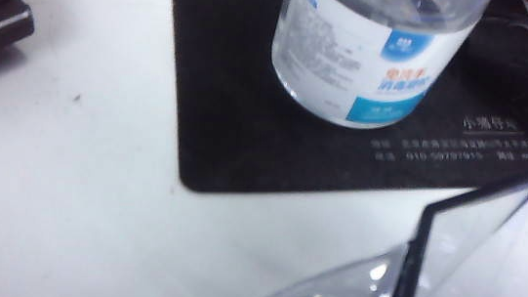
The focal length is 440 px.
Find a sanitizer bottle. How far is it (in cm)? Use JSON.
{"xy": [383, 24], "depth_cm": 16.8}
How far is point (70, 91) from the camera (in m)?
0.20
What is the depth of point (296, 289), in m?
0.17
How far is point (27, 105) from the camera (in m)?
0.19
